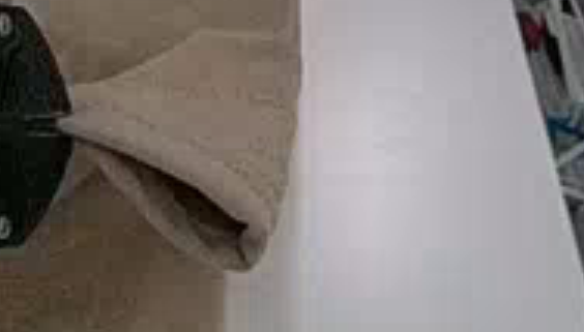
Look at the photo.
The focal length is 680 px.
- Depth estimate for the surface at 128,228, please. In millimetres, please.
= 310
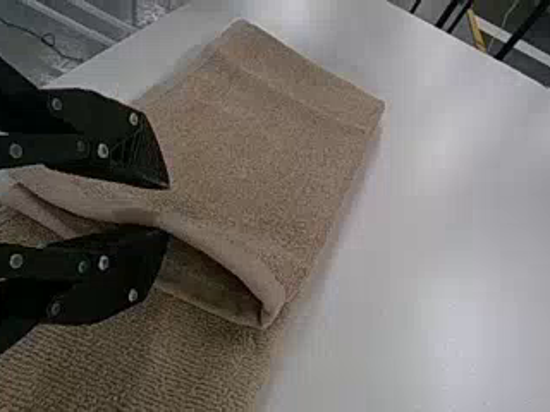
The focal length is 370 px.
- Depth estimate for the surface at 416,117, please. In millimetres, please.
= 425
